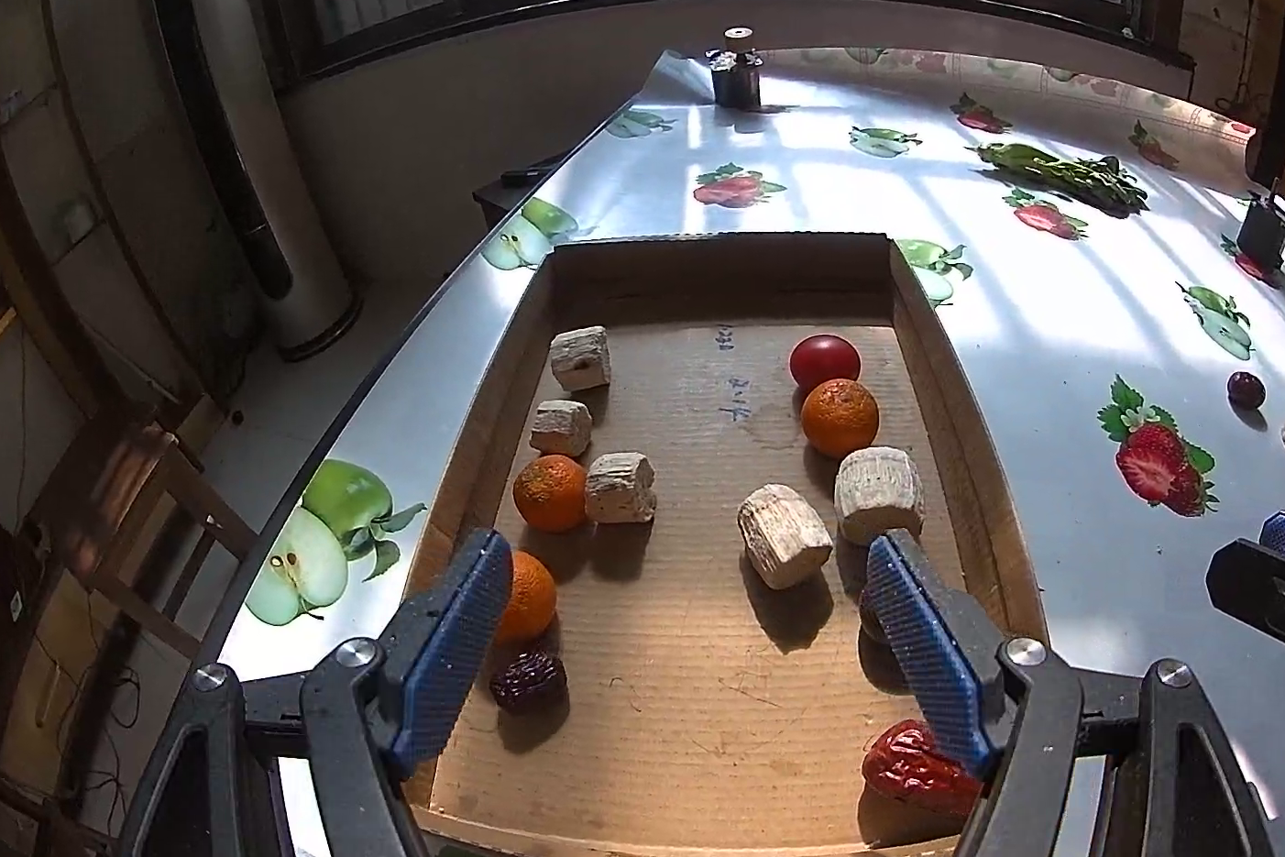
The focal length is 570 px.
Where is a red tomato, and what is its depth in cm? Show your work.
Location: (823, 360)
Edge pixels: (790, 371), (857, 350)
Size in pixels = sqrt((857 - 790)**2 + (371 - 350)**2) = 70 px
Actual size ~ 3.2 cm
Depth = focal length * actual size / size in pixels = 570 * 3.2 / 70 = 26.1 cm
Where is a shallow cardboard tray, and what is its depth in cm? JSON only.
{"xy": [942, 354], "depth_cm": 23.6}
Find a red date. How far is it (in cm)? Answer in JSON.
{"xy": [915, 762], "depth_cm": 12.4}
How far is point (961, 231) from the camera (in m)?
0.371
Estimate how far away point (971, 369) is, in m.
0.270
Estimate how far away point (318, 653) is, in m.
0.176
